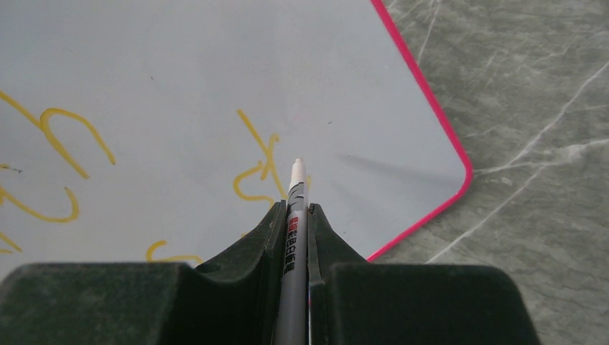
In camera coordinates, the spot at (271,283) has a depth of 3 in.
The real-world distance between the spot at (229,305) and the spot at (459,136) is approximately 11 in.
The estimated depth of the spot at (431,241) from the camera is 11 in.
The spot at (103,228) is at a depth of 8 in.
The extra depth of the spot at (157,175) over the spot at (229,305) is 6 in.
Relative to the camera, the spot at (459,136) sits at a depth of 11 in.
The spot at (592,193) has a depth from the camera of 10 in.
